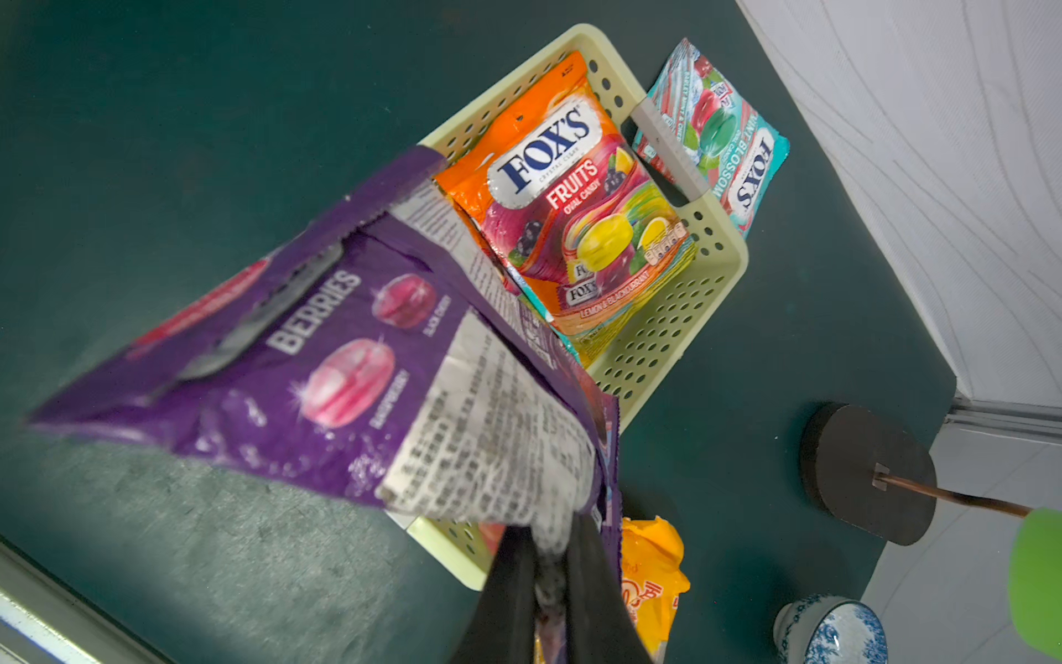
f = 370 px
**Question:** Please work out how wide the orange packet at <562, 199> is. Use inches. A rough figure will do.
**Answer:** 7 inches.

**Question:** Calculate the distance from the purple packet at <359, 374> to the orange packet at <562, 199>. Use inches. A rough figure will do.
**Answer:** 9 inches.

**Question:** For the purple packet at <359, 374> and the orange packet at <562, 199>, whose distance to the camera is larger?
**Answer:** The orange packet.

